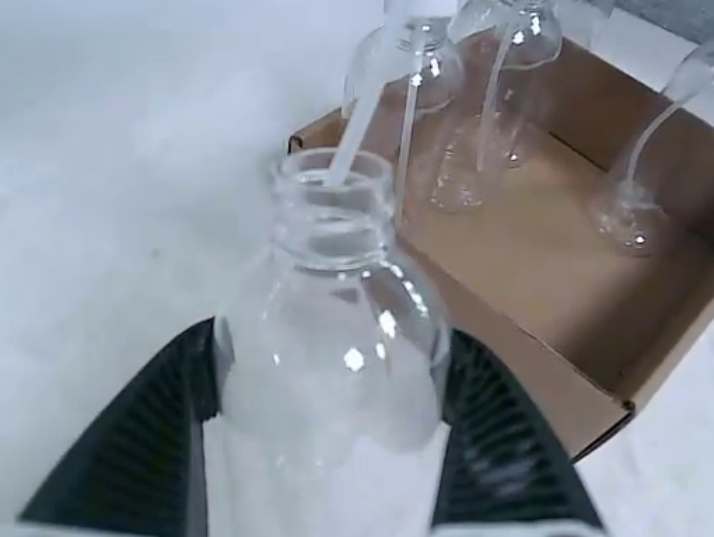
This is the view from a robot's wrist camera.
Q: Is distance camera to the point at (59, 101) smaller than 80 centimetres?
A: yes
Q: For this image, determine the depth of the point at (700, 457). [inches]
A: The point at (700, 457) sits about 10.5 inches away.
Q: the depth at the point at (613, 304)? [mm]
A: Its depth is about 314 millimetres.
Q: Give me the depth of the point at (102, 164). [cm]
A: I'd say 31.5 centimetres.
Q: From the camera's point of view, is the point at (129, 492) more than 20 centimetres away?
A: no
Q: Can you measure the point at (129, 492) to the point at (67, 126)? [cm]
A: Close to 29.0 centimetres.
